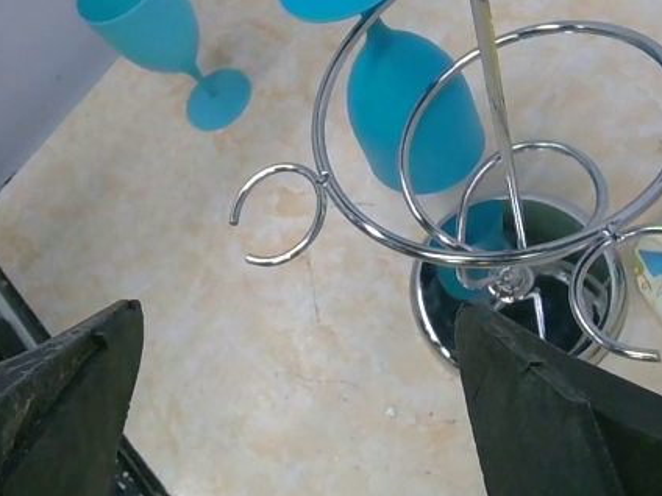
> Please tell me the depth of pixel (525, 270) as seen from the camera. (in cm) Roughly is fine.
It's about 42 cm away.
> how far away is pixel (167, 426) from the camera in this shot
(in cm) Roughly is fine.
The depth is 50 cm.
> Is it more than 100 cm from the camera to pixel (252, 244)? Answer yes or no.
No.
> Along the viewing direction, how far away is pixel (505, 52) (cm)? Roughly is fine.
About 52 cm from the camera.
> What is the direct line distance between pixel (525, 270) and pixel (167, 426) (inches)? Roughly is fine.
It's about 12 in.
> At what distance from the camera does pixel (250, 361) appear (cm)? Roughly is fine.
50 cm, roughly.
